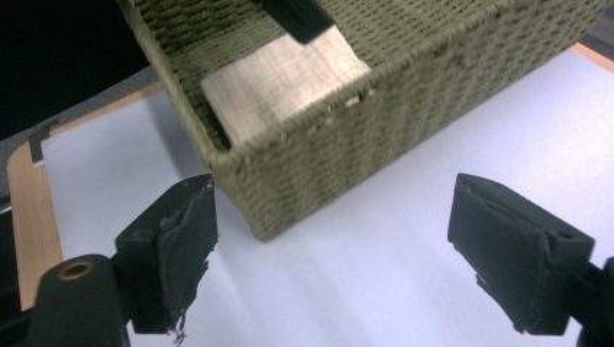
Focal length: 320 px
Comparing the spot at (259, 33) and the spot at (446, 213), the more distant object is the spot at (259, 33).
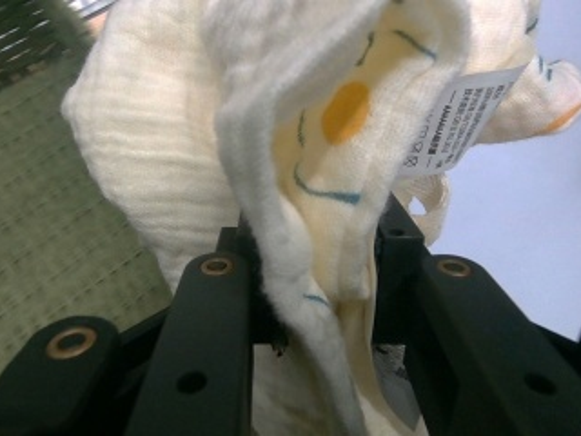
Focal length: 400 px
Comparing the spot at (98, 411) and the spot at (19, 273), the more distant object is the spot at (19, 273).
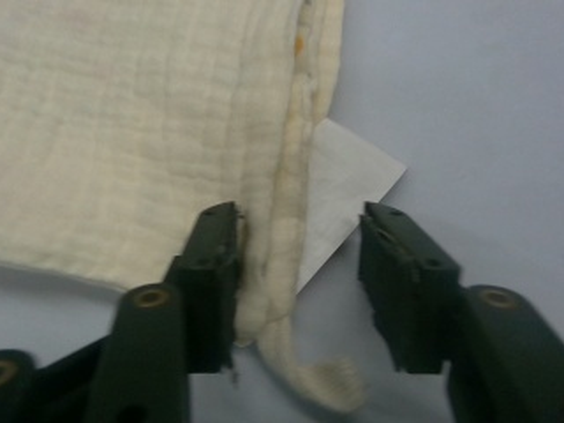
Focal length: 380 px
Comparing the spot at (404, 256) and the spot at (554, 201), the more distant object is the spot at (554, 201).
